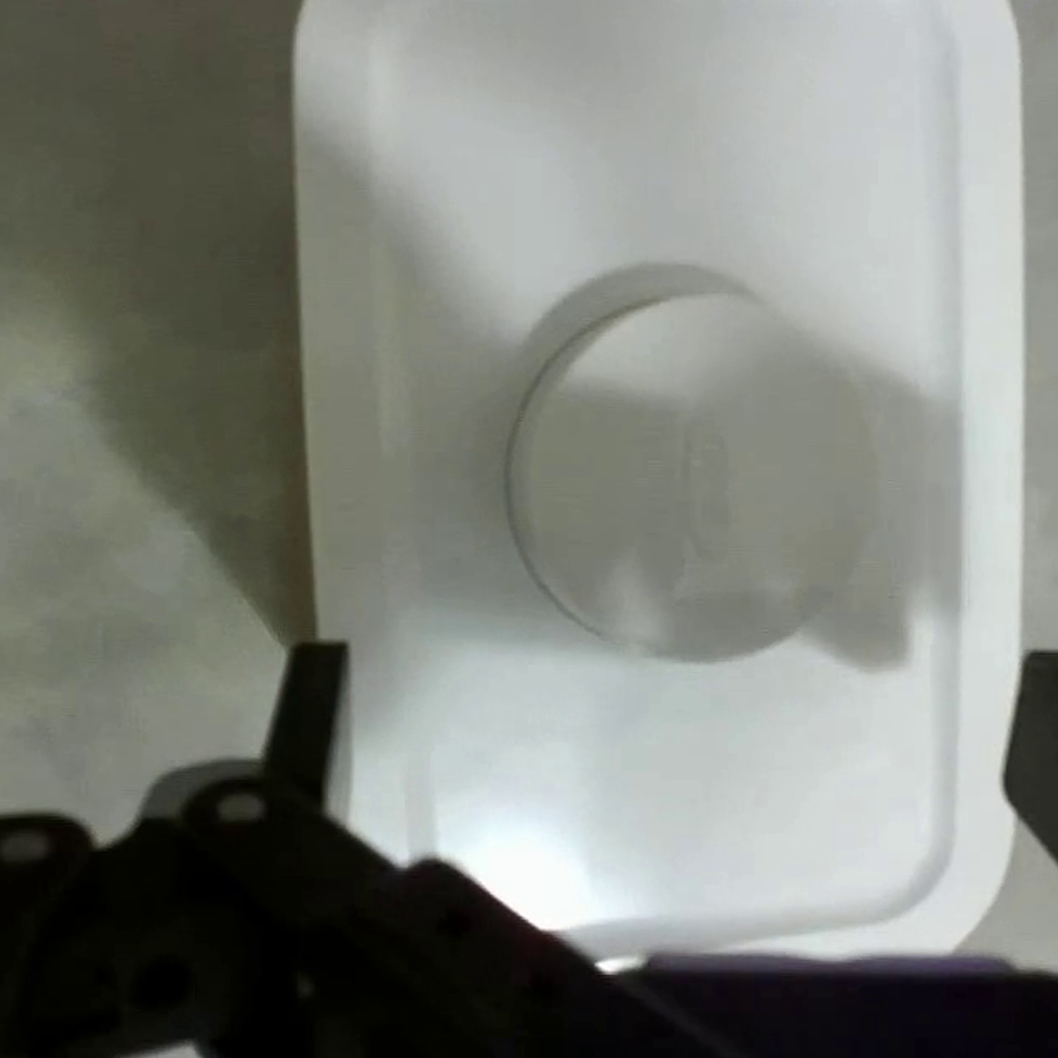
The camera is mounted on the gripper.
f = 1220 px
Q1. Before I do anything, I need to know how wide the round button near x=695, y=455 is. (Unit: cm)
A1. ~5.2 cm

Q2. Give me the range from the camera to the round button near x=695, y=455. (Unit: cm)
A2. ~17.0 cm

